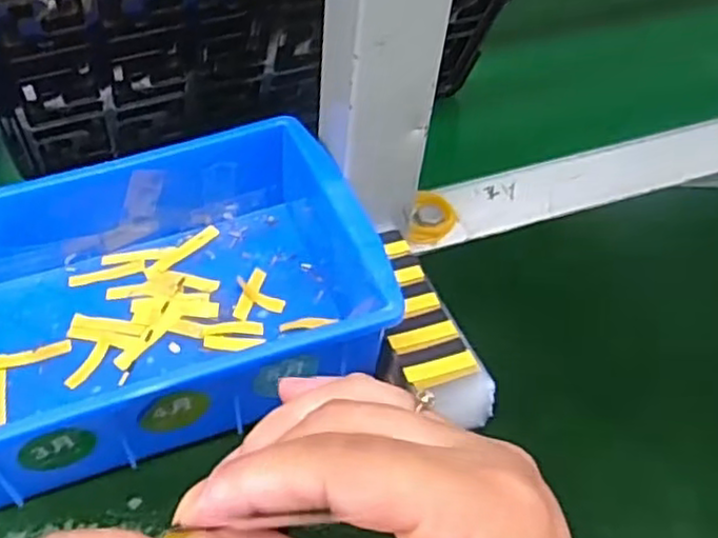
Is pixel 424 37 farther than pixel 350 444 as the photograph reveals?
Yes

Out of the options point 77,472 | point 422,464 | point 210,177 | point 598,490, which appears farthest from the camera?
point 210,177

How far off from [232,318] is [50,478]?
0.11m

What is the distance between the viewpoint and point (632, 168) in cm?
45.3

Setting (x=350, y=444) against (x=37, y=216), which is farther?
(x=37, y=216)

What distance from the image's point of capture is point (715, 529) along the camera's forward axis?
314mm

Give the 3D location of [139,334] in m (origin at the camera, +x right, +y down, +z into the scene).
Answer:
(-0.106, 0.031, 0.338)

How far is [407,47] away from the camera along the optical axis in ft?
0.95

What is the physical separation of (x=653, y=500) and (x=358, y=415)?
0.602ft

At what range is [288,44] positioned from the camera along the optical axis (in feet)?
1.26

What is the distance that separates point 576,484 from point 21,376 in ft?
0.82

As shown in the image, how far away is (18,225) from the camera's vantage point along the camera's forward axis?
34.1 centimetres

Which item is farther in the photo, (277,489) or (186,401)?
(186,401)

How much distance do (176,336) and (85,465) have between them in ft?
0.25

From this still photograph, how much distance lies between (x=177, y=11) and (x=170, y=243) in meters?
0.12

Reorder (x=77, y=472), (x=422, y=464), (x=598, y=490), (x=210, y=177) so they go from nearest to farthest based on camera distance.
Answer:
1. (x=422, y=464)
2. (x=77, y=472)
3. (x=598, y=490)
4. (x=210, y=177)

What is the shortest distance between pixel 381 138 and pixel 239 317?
0.361 ft

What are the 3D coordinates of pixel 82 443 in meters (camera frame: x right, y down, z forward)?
(-0.109, 0.068, 0.277)

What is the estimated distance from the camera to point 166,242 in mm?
376

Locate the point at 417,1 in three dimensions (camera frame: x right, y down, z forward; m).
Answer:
(0.022, -0.104, 0.273)

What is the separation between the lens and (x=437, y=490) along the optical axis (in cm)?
16.5

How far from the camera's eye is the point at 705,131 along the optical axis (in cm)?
48.2

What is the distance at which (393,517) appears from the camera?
0.541 feet
